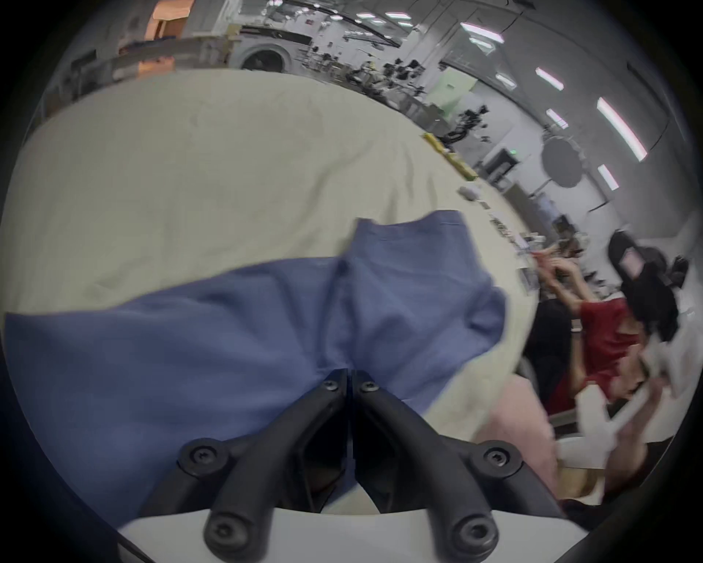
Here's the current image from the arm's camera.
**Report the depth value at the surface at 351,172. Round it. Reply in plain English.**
I'd estimate 25 cm.

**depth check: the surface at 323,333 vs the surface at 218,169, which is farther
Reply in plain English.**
The more distant is the surface at 218,169.

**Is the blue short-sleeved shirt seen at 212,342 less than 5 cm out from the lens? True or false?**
False.

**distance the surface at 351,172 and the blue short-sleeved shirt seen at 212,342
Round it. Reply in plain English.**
That's roughly 25 cm.

